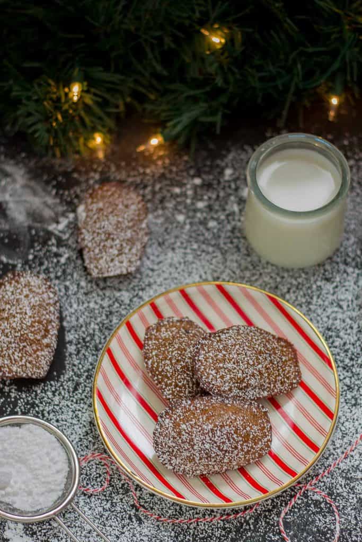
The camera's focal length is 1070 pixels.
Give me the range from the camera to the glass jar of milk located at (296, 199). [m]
About 0.727 meters.
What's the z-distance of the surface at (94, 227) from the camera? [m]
About 0.762 meters.
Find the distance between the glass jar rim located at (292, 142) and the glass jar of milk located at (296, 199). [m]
About 0.041 meters.
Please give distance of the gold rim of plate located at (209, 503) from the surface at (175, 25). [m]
About 0.326 meters.
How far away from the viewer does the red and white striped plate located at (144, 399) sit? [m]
About 0.720 meters.
